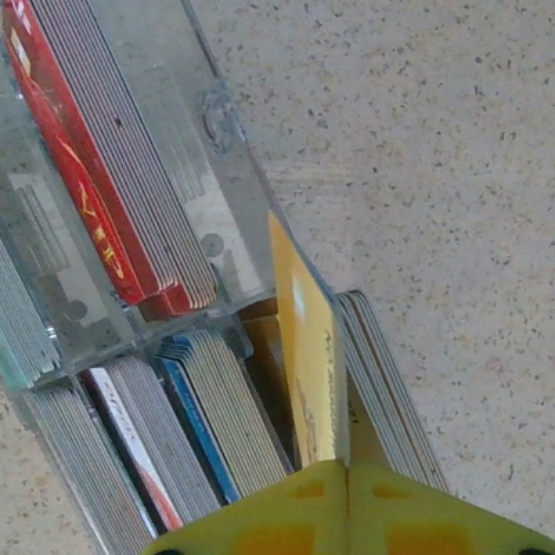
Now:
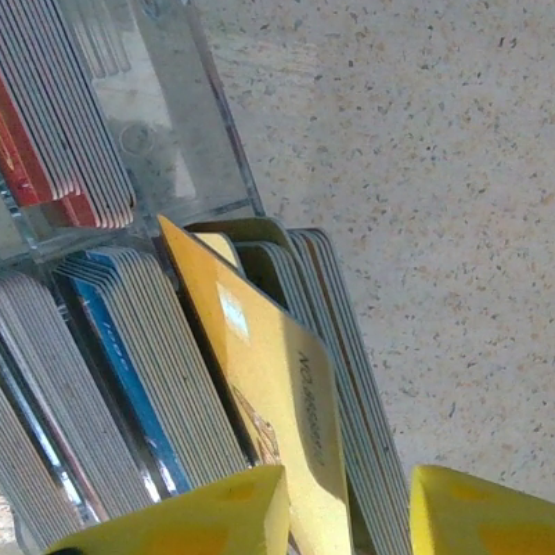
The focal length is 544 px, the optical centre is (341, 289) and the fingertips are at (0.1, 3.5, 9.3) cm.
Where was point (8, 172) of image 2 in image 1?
[118, 280]
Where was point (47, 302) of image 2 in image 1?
[150, 376]
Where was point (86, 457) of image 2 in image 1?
[184, 510]
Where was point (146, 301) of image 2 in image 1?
[214, 370]
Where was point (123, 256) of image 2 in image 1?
[197, 335]
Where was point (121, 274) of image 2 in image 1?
[195, 350]
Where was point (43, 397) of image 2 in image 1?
[148, 458]
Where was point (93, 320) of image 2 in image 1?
[177, 391]
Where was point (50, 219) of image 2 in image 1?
[146, 315]
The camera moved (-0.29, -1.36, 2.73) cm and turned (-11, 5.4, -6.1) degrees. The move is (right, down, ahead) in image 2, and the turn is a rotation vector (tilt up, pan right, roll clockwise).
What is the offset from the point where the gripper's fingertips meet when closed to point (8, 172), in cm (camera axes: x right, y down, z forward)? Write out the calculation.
Match in image 1: (118, 280)
Lens distortion: small
With the camera's turn undone = (118, 280) rotated by (11, -5.4, 6.1) degrees = (57, 143)
Parallax in x = 57 - 8 = 49 px
Pixels from centre = 57 - 341 = -284 px
Depth = (focal length * move right - pixels from centre * move ahead) / parallax = (544 * (-0.29) - (-284) * 2.73) / 49 = (-157.76 - (-775.32)) / 49 = 617.56 / 49 = 12.6 cm
Right of the camera = (x - centre x) * depth / focal length = (8 - 341) * 12.6 / 544 = -7.7 cm
Down from the camera = (y - centre y) * depth / focal length = (172 - 289) * 12.6 / 544 = -2.7 cm
From the fingertips = (right, down, depth) - fingertips = (-7.7, -2.7, 12.6) - (0.1, 3.5, 9.3) = (-7.8, -6.2, 3.3) cm
If I closed now, would that point be between the fingertips? no
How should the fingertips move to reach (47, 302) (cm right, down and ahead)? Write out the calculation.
Match in image 1: (150, 376)
Lens distortion: small
With the camera's turn undone = (150, 376) rotated by (11, -5.4, 6.1) degrees = (89, 248)
Parallax in y = 248 - 302 = -54 px
Pixels from centre = 248 - 289 = -41 px
Depth = (focal length * move down - pixels from centre * move ahead) / parallax = (544 * (-1.36) - (-41) * 2.73) / (-54) = (-739.84 - (-111.93)) / (-54) = -627.91 / (-54) = 11.6 cm
Right of the camera = (x - centre x) * depth / focal length = (47 - 341) * 11.6 / 544 = -6.3 cm
Down from the camera = (y - centre y) * depth / focal length = (302 - 289) * 11.6 / 544 = 0.3 cm
From the fingertips = (right, down, depth) - fingertips = (-6.3, 0.3, 11.6) - (0.1, 3.5, 9.3) = (-6.4, -3.2, 2.3) cm
If I closed now, would that point be between the fingertips? no
